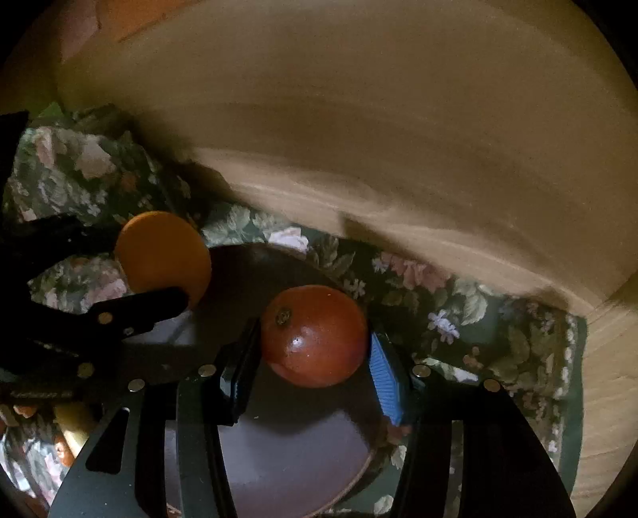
Operator: Pushing it away from the image centre, which direction does the smaller orange at column 160, row 252 go: left or right?
Options: right | left
Robot: left
Operator: If the arm swaps the places of the dark red-orange fruit at column 315, row 340 and the smaller orange at column 160, row 252, which way does the dark red-orange fruit at column 315, row 340 travel in the image, right or left?
Options: right | left
Robot: left
